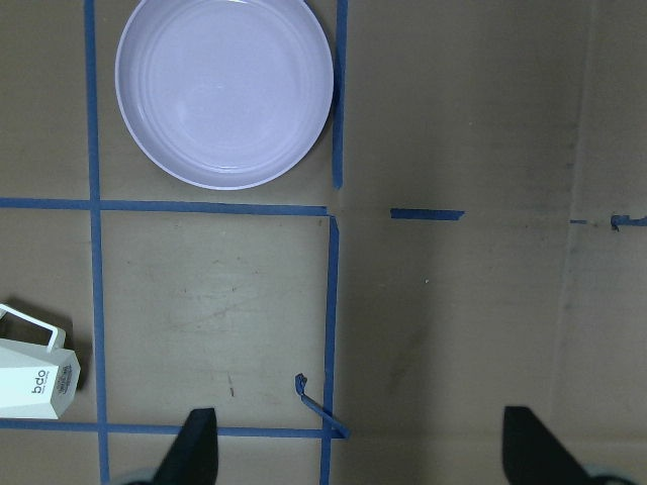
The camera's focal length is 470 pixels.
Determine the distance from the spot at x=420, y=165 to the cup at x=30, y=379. 42.0 centimeters
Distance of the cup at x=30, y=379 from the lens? 43.0 centimeters
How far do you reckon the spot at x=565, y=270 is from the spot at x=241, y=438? 38.5 centimeters
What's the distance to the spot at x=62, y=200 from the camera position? 46.8 centimeters
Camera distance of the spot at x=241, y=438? 50.5 centimeters
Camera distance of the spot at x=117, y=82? 42.6 centimeters
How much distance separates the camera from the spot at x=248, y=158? 45.8 centimeters
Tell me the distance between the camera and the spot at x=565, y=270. 48.0 centimeters
